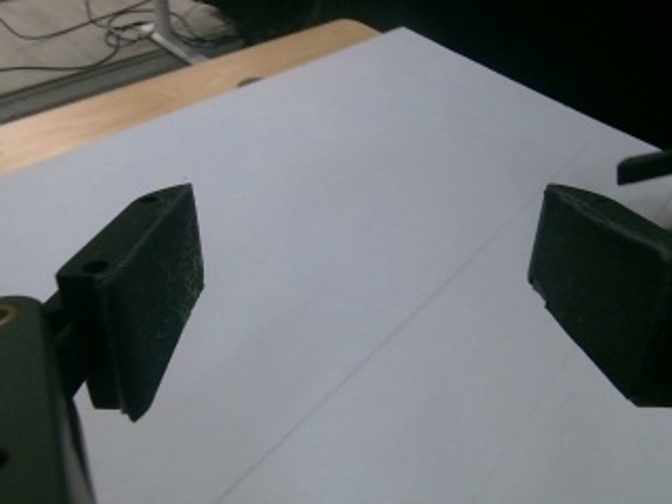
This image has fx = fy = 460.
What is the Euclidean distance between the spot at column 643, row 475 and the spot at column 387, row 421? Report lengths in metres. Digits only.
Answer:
0.147
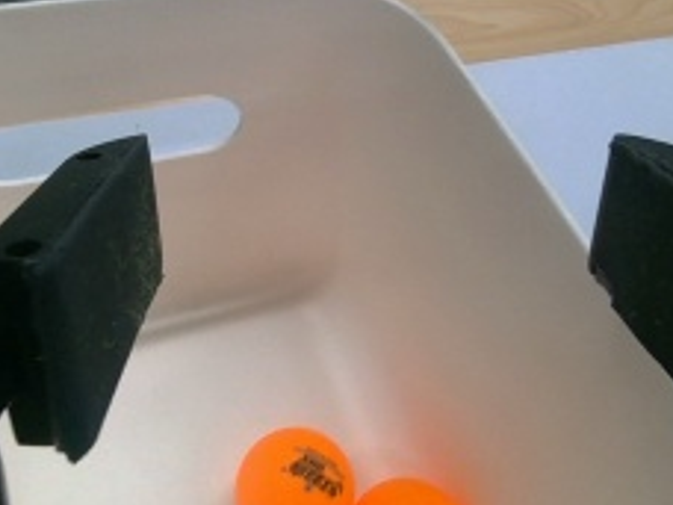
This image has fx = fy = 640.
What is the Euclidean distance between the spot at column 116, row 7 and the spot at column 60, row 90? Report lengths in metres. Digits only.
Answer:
0.030
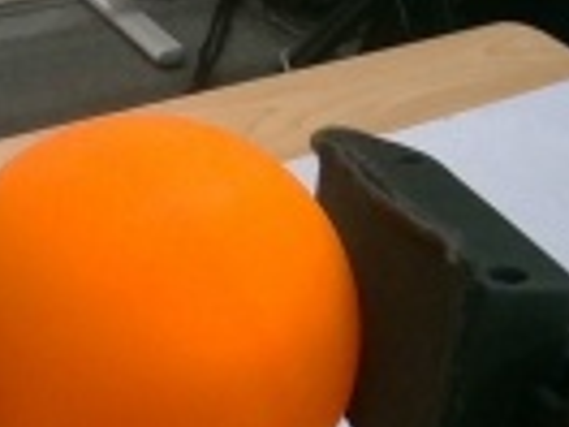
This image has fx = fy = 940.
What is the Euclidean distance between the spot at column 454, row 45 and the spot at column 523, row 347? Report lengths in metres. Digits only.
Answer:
0.668
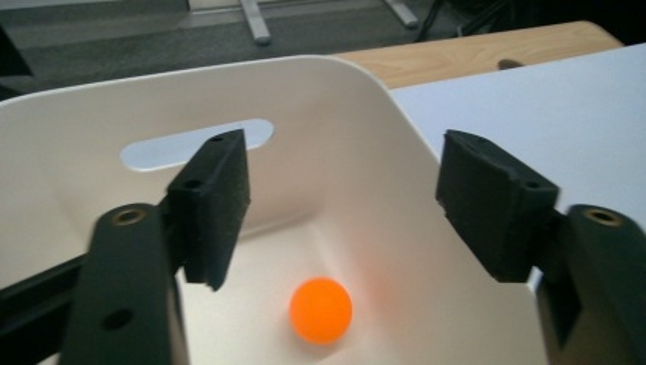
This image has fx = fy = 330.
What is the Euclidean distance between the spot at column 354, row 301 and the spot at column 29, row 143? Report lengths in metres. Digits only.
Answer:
0.207
